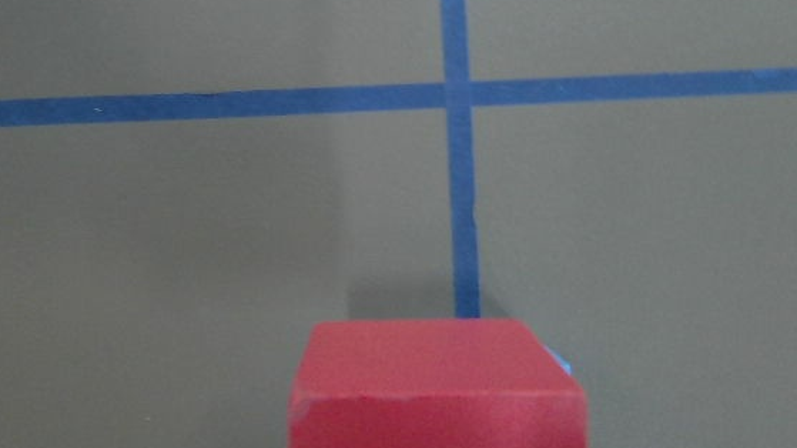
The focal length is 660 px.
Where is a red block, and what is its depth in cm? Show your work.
Location: (414, 411)
Edge pixels: (290, 411), (585, 411)
Apparent size = 585 − 290 = 295 px
True size ≈ 6.8 cm
Depth = focal length × true size / apparent size = 660 × 6.8 / 295 = 15.2 cm
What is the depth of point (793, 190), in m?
0.26
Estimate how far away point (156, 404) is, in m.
0.24
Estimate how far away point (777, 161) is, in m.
0.26
